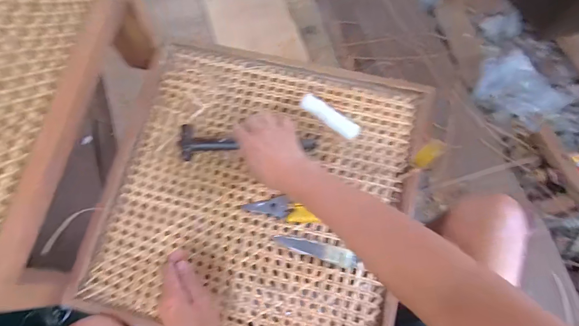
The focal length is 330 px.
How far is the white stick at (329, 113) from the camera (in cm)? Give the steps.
Opposite edges: (302, 97), (358, 136)
Physical span ≈ 10.8 cm
Span in pixels = √((358 - 302)² + (136 - 97)²) = 68 px
Depth = focal length × physical span / span in pixels = 330 × 10.8 / 68 = 52.4 cm
